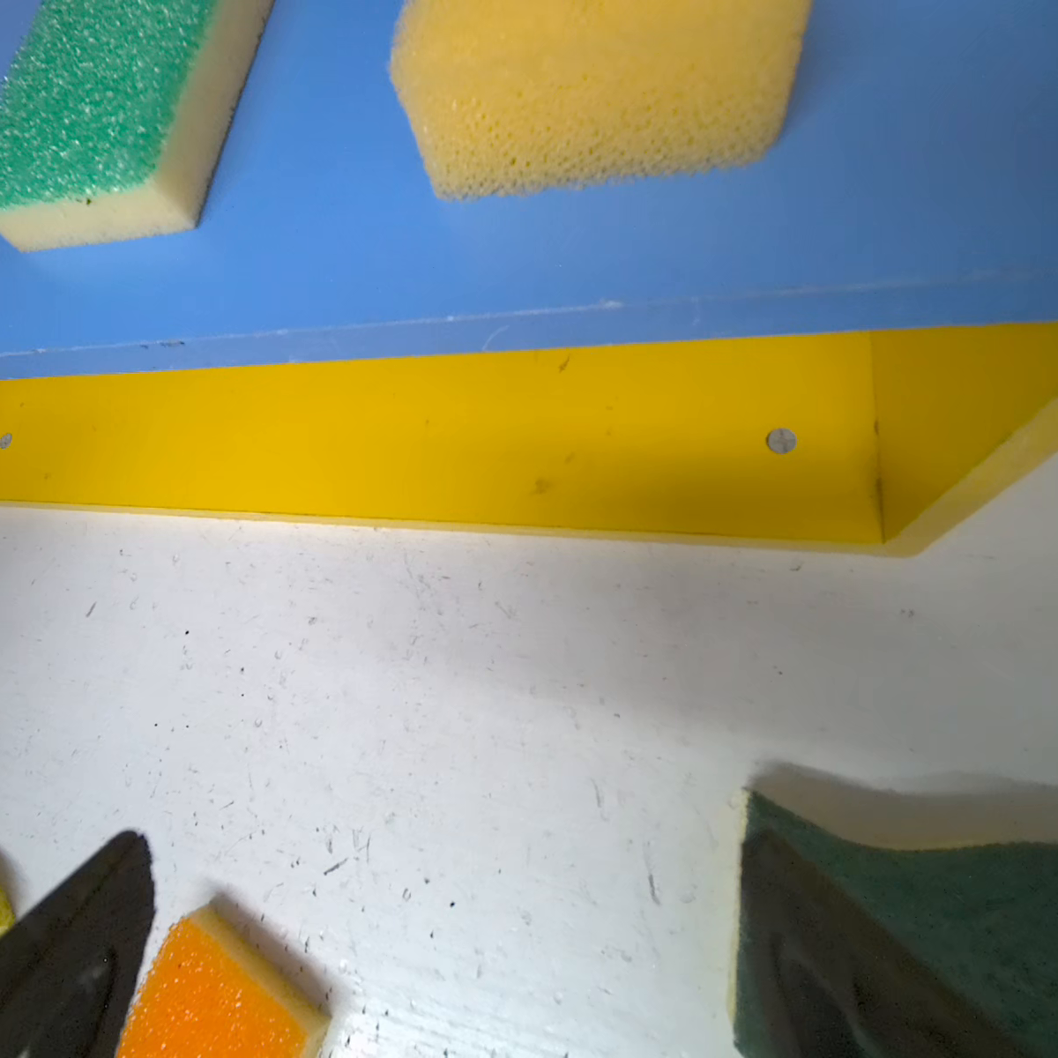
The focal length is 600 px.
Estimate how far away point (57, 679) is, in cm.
31.2
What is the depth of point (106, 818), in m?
0.28
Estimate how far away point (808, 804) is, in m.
0.20
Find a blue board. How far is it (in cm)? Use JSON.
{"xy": [970, 185], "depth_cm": 9.6}
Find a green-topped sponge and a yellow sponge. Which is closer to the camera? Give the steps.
Green-topped sponge: pixel (111, 115), depth ~ 15.0 cm
Yellow sponge: pixel (547, 93), depth ~ 10.6 cm
Depths: 10.6 < 15.0
Closer to the camera: yellow sponge
